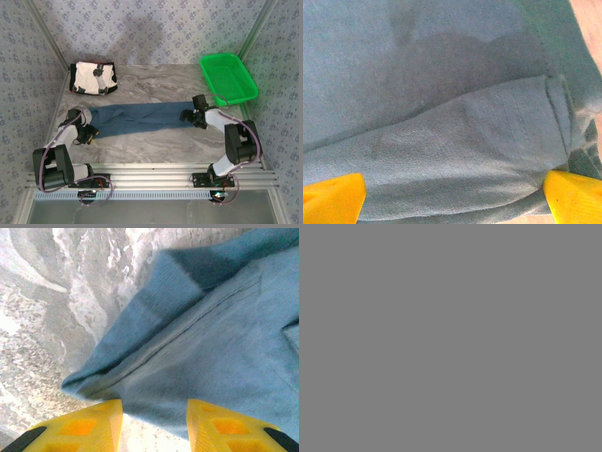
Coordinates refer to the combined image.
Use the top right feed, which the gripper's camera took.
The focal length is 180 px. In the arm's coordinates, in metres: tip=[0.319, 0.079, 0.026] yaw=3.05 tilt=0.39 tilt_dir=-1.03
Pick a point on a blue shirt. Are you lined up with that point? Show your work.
Blue shirt: pixel (443, 70)
Spot straight below the gripper: (456, 177)
Offset right in the picture ≈ -0.008 m
Offset up in the picture ≈ 0.056 m
Picture right, in the arm's axes = (cos(yaw), sin(yaw)) = (cos(3.05), sin(3.05)) = (-0.996, 0.091)
Picture up, in the arm's axes = (-sin(yaw), cos(yaw)) = (-0.091, -0.996)
Move = offset right · picture right + offset up · picture up = -0.008 · (-0.996, 0.091) + 0.056 · (-0.091, -0.996) = (0.003, -0.057) m
Target = tip + move = (0.319, 0.079) + (0.003, -0.057) = (0.322, 0.022) m
Length of the move = √(0.003² + (-0.057)²) = 0.057 m
Lined up (within 0.02 m)? 0.057 ≥ 0.02, so no
